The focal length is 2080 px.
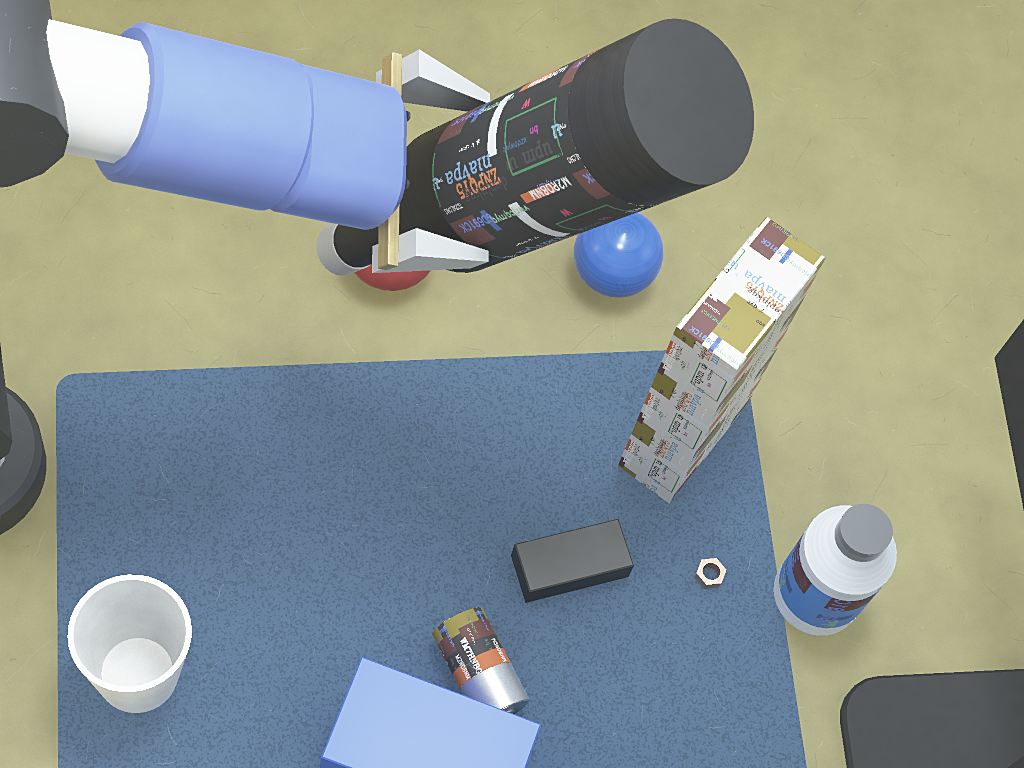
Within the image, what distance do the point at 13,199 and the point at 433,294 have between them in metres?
0.271

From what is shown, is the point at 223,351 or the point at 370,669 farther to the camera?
the point at 223,351

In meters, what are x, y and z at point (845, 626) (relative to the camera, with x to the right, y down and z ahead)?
(0.200, 0.145, 1.242)

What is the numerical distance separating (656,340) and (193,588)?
331mm

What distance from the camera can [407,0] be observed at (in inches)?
55.16

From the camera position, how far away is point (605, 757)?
47.26 inches

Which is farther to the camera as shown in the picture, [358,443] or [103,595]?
[358,443]

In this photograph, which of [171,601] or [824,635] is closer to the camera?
[171,601]

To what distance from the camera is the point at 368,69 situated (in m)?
1.375

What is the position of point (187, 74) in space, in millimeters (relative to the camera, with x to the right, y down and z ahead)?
(-142, -135, 905)

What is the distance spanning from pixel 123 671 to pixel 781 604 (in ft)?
1.276

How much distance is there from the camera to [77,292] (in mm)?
1286

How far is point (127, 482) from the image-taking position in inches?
48.69

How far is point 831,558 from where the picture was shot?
3.832 feet

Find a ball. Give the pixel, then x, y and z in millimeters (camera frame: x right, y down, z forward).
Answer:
[620,256], at (67, -79, 1279)

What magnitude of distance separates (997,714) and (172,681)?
1.586 feet

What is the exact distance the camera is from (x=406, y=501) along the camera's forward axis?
1.252 m

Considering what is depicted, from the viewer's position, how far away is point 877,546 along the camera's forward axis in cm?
115.1
